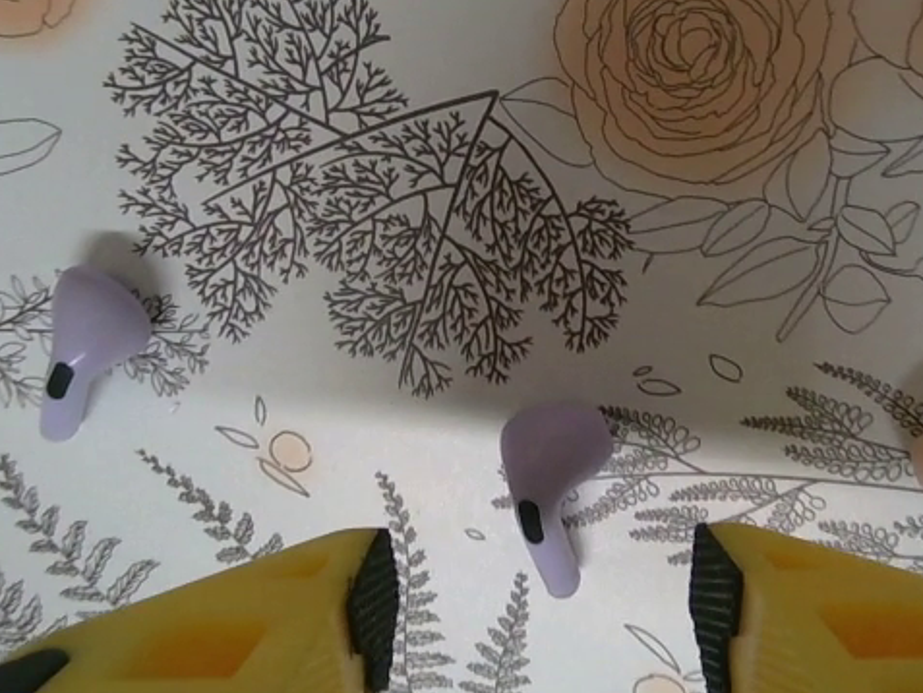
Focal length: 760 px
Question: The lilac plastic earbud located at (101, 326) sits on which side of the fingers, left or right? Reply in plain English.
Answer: For the lilac plastic earbud located at (101, 326), it's left.

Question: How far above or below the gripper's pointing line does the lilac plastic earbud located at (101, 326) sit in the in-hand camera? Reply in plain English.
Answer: Shift 0.6 inches up to line up.

